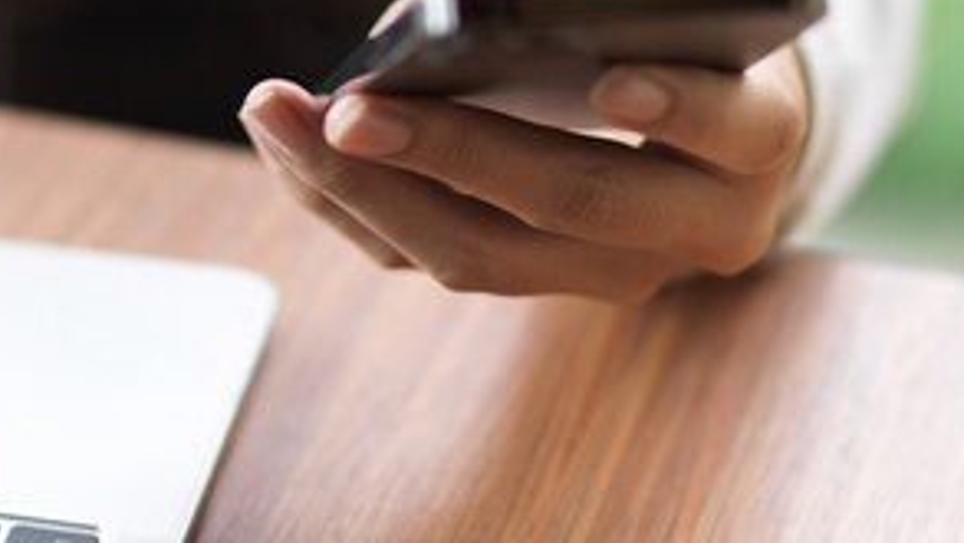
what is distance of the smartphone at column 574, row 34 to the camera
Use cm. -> 74.4
